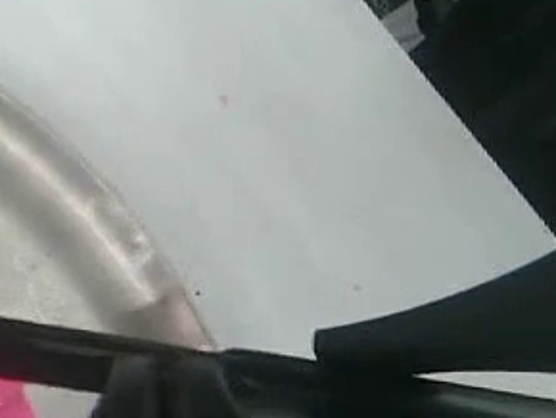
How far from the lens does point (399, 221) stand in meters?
0.468

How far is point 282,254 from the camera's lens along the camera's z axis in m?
0.370

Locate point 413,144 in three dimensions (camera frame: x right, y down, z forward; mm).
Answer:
(74, -36, 536)

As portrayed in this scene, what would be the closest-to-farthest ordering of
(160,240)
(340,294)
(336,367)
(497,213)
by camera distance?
(336,367)
(160,240)
(340,294)
(497,213)

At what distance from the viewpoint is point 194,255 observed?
326mm

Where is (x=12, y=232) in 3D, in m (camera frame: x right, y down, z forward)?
(-0.076, 0.007, 0.264)

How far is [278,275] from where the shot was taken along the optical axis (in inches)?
14.14

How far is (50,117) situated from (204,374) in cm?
21.4

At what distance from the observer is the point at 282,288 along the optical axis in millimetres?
356

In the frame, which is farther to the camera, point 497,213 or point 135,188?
point 497,213

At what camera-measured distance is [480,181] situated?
0.583 m

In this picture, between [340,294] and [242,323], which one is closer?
[242,323]

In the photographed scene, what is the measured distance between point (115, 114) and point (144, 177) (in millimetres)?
27

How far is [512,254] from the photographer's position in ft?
1.816

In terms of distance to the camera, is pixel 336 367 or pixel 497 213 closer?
pixel 336 367

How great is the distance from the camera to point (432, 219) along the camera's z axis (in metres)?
0.497

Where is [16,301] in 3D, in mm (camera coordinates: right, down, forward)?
(-71, 26, 251)

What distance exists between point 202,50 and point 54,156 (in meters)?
0.149

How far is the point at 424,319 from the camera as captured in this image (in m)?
0.158

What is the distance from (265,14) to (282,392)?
35.0cm

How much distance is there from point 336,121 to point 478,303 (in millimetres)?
325

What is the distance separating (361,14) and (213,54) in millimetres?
196

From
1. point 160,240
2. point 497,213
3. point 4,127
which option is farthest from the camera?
point 497,213
